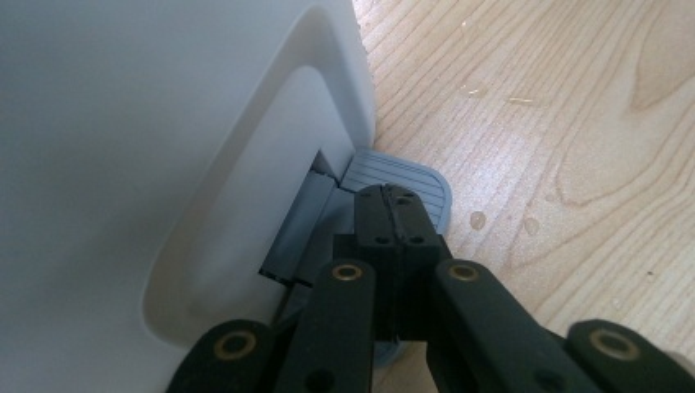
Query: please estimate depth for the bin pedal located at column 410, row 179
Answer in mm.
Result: Roughly 120 millimetres
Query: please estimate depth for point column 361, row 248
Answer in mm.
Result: Roughly 75 millimetres
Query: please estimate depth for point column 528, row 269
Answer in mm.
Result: Roughly 109 millimetres
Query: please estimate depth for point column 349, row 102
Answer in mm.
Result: Roughly 107 millimetres
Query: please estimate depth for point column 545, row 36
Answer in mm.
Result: Roughly 141 millimetres
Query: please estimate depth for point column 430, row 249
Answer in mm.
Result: Roughly 75 millimetres
